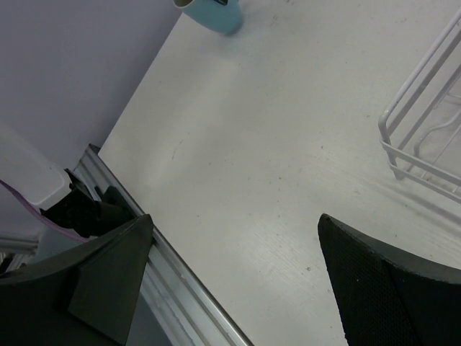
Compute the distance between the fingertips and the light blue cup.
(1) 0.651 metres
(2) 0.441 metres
(2)
